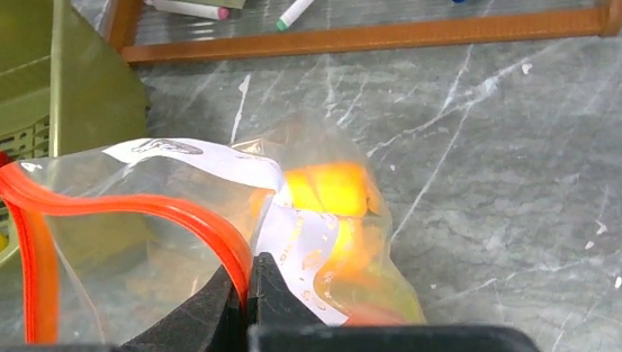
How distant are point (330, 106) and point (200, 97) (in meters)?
0.14

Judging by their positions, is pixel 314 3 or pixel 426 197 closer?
pixel 426 197

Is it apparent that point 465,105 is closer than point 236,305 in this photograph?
No

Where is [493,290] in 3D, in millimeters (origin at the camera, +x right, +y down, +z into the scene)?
(141, 90, 389)

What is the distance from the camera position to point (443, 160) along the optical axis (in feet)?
1.42

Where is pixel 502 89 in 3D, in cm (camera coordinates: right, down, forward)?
(16.4, -7.4, 44.1)

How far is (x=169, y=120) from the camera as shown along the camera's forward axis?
0.52 metres

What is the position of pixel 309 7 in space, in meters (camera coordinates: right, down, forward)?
(-0.003, -0.174, 0.515)

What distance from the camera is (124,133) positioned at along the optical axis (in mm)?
440

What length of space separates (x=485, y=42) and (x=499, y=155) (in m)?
0.10

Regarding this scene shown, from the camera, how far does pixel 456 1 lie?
17.84 inches

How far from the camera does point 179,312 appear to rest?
0.304 ft

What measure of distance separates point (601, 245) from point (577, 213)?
2.9 cm

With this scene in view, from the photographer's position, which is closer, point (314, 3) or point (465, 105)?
point (465, 105)

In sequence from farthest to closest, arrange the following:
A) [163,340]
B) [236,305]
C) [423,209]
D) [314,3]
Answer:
1. [314,3]
2. [423,209]
3. [236,305]
4. [163,340]

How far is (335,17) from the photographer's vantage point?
0.51 m

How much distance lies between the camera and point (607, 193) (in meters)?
0.39

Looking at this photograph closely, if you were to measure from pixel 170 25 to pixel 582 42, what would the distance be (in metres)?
0.41

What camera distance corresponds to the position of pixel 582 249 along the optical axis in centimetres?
38.4

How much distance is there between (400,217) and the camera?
0.42 metres

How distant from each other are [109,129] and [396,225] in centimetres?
26.1

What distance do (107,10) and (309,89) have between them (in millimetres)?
269

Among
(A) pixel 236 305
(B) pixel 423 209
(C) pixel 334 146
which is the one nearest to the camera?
(A) pixel 236 305
